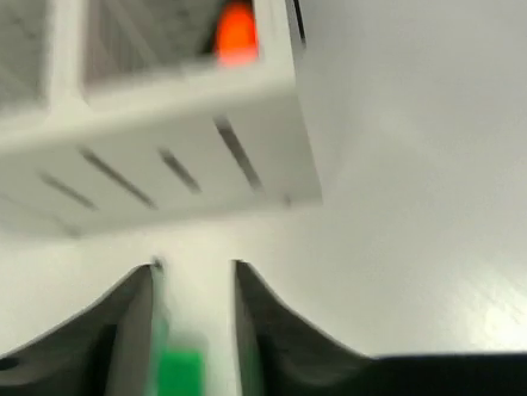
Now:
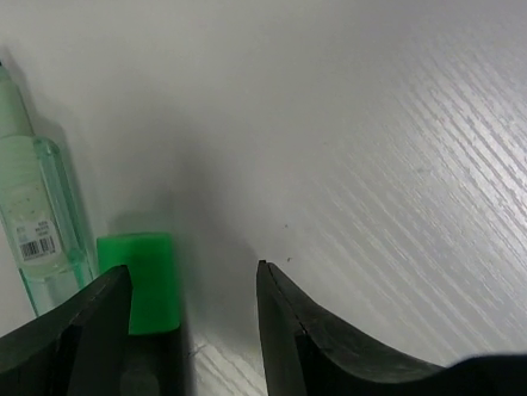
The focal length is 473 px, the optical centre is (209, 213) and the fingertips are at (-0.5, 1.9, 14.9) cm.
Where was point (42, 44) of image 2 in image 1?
[117, 262]
